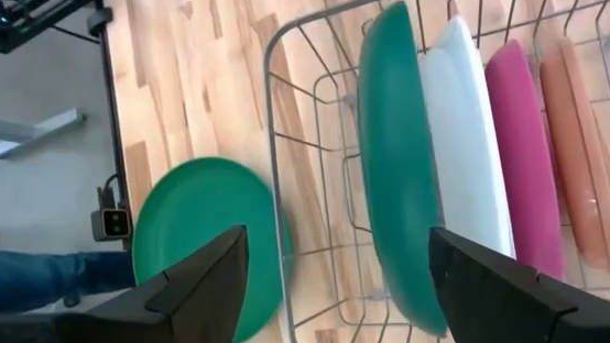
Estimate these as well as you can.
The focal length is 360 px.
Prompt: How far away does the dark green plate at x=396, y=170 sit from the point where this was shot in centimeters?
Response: 16.7 cm

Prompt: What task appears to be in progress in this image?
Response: Arranging plates in a wire rack

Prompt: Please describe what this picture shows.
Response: A gripper's dark fingers are positioned over a wire rack holding several colourful plates upright, with another plate lying on a wooden surface beside it.

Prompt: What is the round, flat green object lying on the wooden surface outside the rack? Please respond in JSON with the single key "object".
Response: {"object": "plate"}

